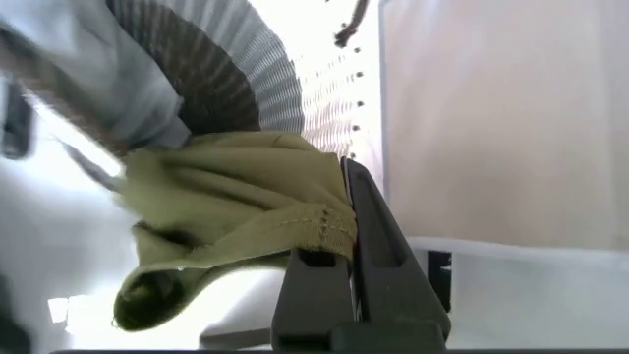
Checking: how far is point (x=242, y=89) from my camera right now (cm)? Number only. 64.3
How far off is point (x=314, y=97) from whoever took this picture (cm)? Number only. 48.9
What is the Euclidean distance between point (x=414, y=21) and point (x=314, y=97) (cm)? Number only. 69.9
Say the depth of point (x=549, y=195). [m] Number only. 0.694
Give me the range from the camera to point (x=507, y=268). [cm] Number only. 88.4
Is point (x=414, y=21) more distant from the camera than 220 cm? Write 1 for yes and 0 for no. 0
